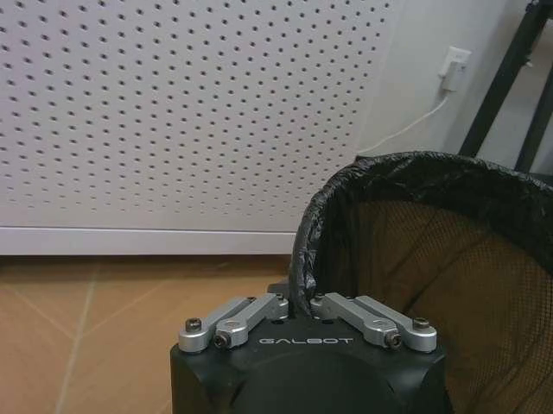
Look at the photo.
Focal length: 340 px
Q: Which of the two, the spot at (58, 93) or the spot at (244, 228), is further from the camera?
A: the spot at (244, 228)
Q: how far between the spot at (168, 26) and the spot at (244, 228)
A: 10.7 in
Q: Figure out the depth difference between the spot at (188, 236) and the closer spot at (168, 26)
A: 5.4 in
